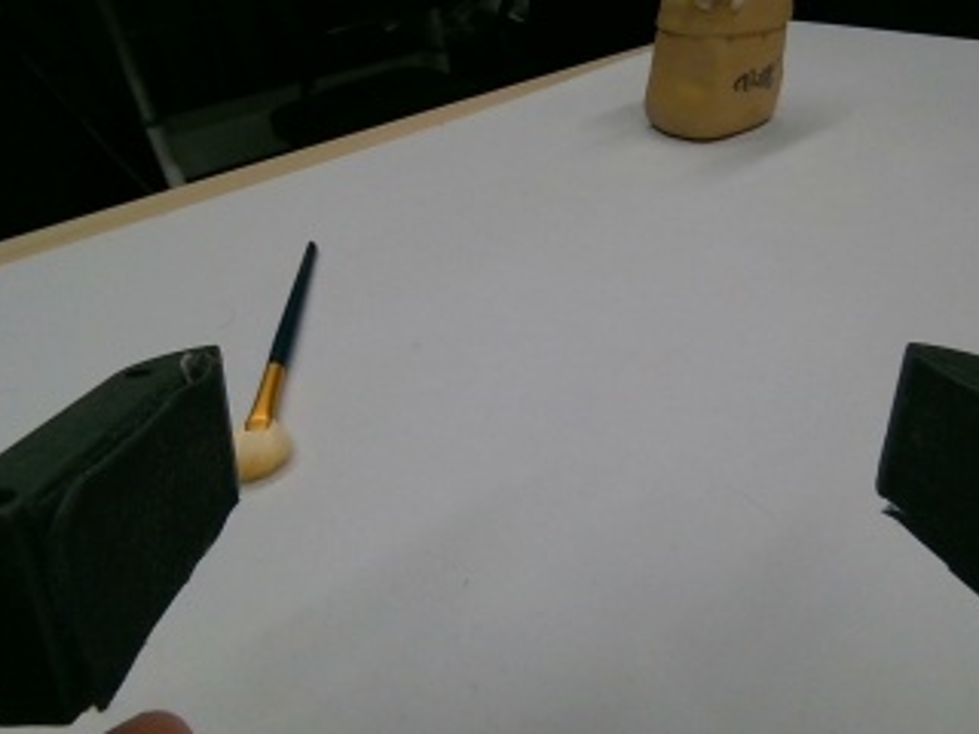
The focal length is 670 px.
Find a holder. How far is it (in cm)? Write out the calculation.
Pixel: (717, 71)
Opposite edges: (650, 70), (781, 70)
Size in the image = 781 - 650 = 131 px
Real size ≈ 7.8 cm
Depth = focal length × real size / size in the image = 670 × 7.8 / 131 = 39.9 cm
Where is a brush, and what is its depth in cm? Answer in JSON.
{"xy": [279, 365], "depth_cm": 25.3}
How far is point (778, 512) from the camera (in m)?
0.186
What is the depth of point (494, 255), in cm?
32.1
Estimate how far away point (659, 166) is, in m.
0.387
